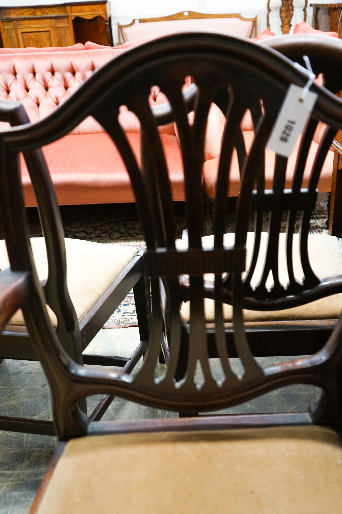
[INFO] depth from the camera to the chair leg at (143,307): 202.3 centimeters
